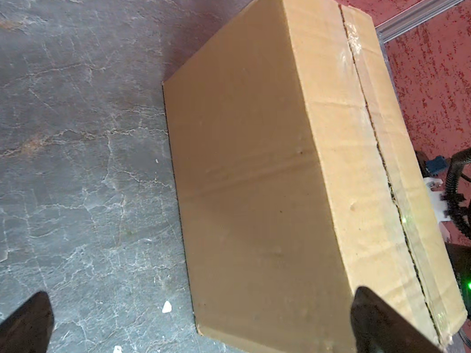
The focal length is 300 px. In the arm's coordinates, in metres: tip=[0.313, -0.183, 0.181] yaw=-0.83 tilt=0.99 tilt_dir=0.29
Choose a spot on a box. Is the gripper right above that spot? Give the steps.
Box: at (305, 207)
Going straight down, the gripper lands at: (70, 285)
Gap right in the picture ≈ 0.089 m
Gap up in the picture ≈ 0.041 m
Picture right, in the arm's axes = (cos(yaw), sin(yaw)) = (cos(-0.83), sin(-0.83)) = (0.675, -0.738)
Picture up, in the arm's axes = (-sin(yaw), cos(yaw)) = (0.738, 0.675)
Move = gap right · picture right + gap up · picture up = 0.089 · (0.675, -0.738) + 0.041 · (0.738, 0.675) = (0.090, -0.038) m
Goal = tip + move = (0.313, -0.183) + (0.090, -0.038) = (0.403, -0.221) m
Length of the move = √(0.090² + (-0.038)²) = 0.098 m
Lined up (within 0.02 m)? 0.098 ≥ 0.02, so no
